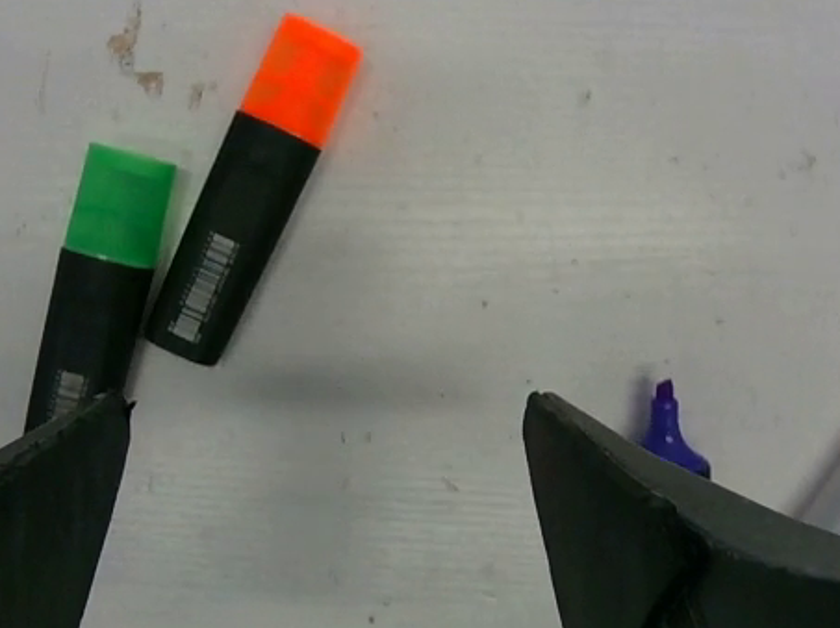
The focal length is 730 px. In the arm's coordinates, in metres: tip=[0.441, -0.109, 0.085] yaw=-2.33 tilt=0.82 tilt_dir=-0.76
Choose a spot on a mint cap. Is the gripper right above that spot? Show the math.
Mint cap: at (123, 199)
Where the gripper would land: (344, 361)
Error right in the image ~ -0.062 m
Error up in the image ~ 0.048 m
Image right, in the arm's axes = (cos(yaw), sin(yaw)) = (cos(-2.33), sin(-2.33)) = (-0.688, -0.725)
Image up, in the arm's axes = (-sin(yaw), cos(yaw)) = (0.725, -0.688)
Move = error right * image right + error up * image up = -0.062 * (-0.688, -0.725) + 0.048 * (0.725, -0.688) = (0.077, 0.012) m
New position = tip + move = (0.441, -0.109) + (0.077, 0.012) = (0.518, -0.097) m
Length of the move = sqrt(0.077**2 + 0.012**2) = 0.078 m
Lined up (within 0.02 m)? 0.078 >= 0.02, so no
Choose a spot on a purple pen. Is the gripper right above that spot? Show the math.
Purple pen: at (662, 423)
Where the gripper would land: (344, 361)
Error right in the image ~ 0.097 m
Error up in the image ~ -0.017 m
Image right, in the arm's axes = (cos(yaw), sin(yaw)) = (cos(-2.33), sin(-2.33)) = (-0.688, -0.725)
Image up, in the arm's axes = (-sin(yaw), cos(yaw)) = (0.725, -0.688)
Move = error right * image right + error up * image up = 0.097 * (-0.688, -0.725) + (-0.017) * (0.725, -0.688) = (-0.079, -0.059) m
New position = tip + move = (0.441, -0.109) + (-0.079, -0.059) = (0.362, -0.168) m
Length of the move = sqrt((-0.079)**2 + (-0.059)**2) = 0.099 m
Lined up (within 0.02 m)? 0.099 >= 0.02, so no
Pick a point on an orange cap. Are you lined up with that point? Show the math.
Orange cap: at (308, 69)
Where the gripper would land: (344, 361)
Error right in the image ~ -0.010 m
Error up in the image ~ 0.086 m
Image right, in the arm's axes = (cos(yaw), sin(yaw)) = (cos(-2.33), sin(-2.33)) = (-0.688, -0.725)
Image up, in the arm's axes = (-sin(yaw), cos(yaw)) = (0.725, -0.688)
Move = error right * image right + error up * image up = -0.010 * (-0.688, -0.725) + 0.086 * (0.725, -0.688) = (0.069, -0.052) m
New position = tip + move = (0.441, -0.109) + (0.069, -0.052) = (0.510, -0.161) m
Length of the move = sqrt(0.069**2 + (-0.052)**2) = 0.086 m
Lined up (within 0.02 m)? 0.086 >= 0.02, so no
